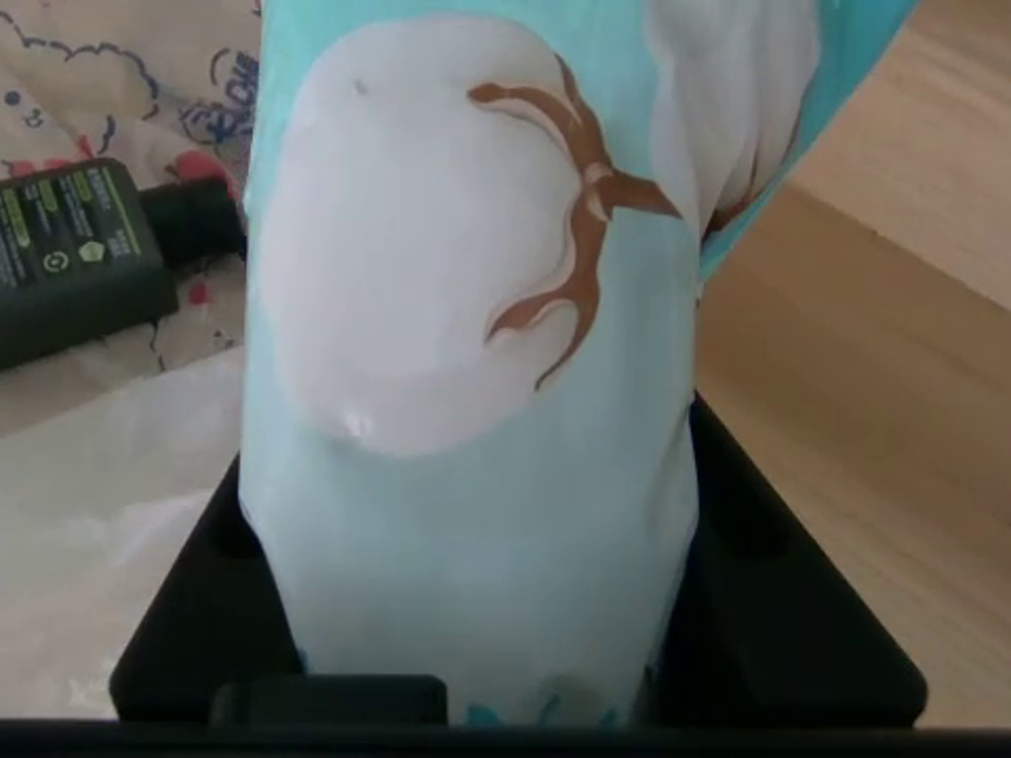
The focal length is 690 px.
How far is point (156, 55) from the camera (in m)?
0.330
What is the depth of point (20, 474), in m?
0.219
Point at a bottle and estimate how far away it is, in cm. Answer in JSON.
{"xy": [15, 266], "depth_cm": 24.5}
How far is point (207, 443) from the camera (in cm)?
21.4
